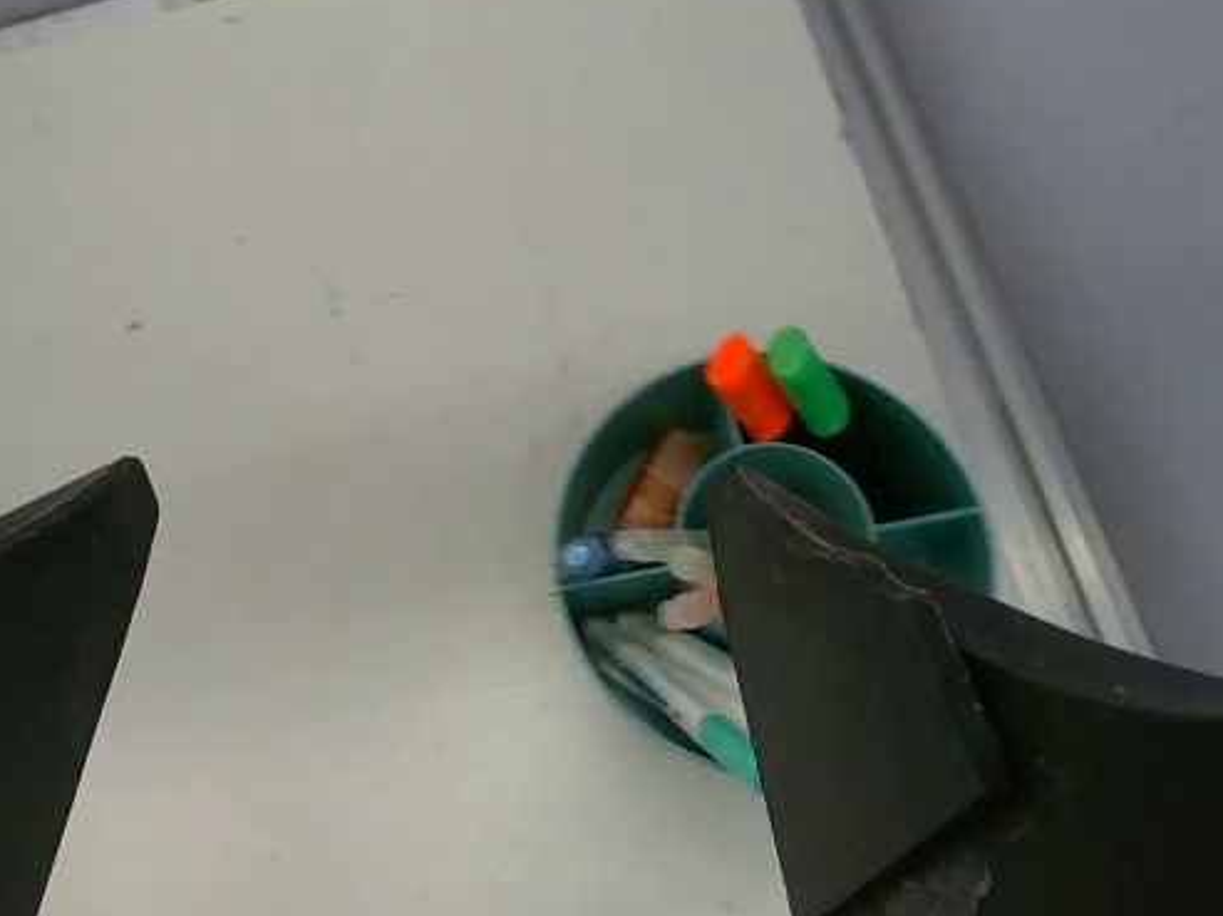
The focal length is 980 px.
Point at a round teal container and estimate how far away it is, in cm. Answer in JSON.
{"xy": [933, 525], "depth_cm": 33.9}
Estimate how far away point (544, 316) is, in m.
0.487
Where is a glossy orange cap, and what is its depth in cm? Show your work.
Position in the image: (742, 378)
Endpoints: (717, 347), (785, 432)
Size in the image = sqrt((785 - 717)^2 + (432 - 347)^2) = 109 px
Physical size: about 3.9 cm
Depth = focal length * physical size / size in the image = 980 * 3.9 / 109 = 35.1 cm
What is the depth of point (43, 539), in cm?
11.2
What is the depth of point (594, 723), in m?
0.413
